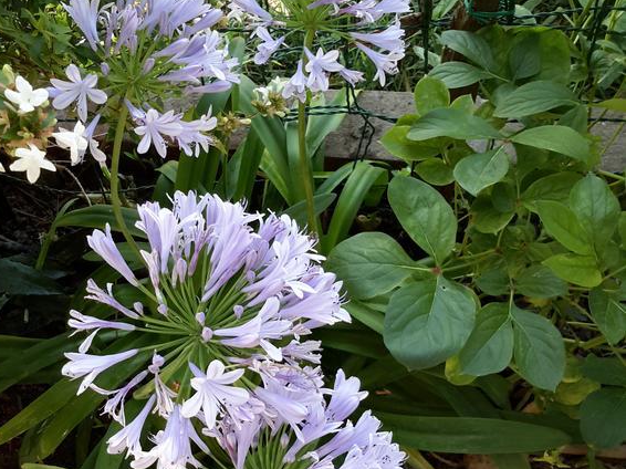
the thick green stem at pixel [305, 159] z distance from camera ... 108.4 centimeters
lens-to-point at [350, 145] distance ... 133.1 centimeters
depth to the broad green leaf at pixel [472, 434] ... 113.0 centimeters
the point at [223, 180] camera depth ... 126.0 centimeters
estimated depth of the point at [162, 238] ... 86.7 centimeters
